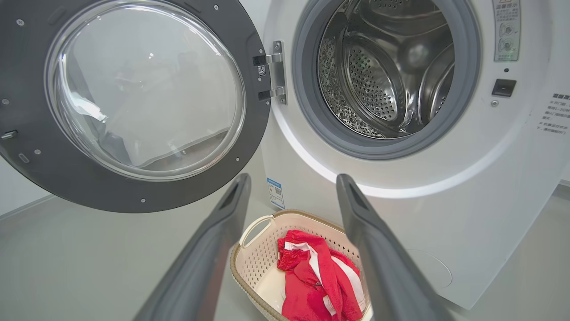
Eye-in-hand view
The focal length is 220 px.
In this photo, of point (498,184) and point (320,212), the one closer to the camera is point (498,184).
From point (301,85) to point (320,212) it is three hundred fifteen millimetres.
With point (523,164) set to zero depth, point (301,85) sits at one hundred eighty-eight millimetres.
